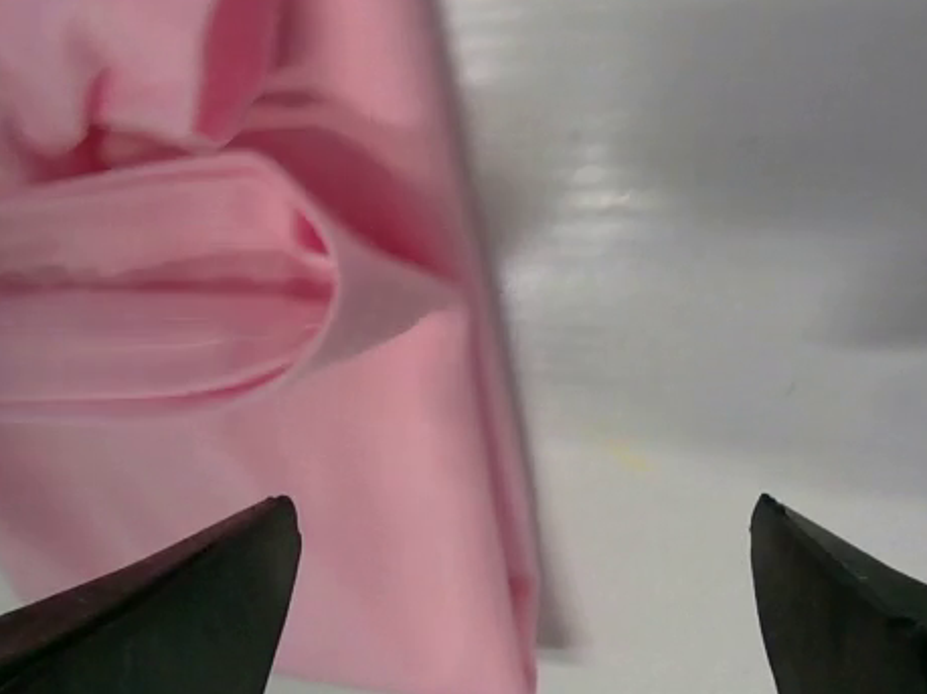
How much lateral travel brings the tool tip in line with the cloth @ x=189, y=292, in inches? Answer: Left 3.0 inches
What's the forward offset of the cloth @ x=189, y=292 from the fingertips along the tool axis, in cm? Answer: 5.2 centimeters
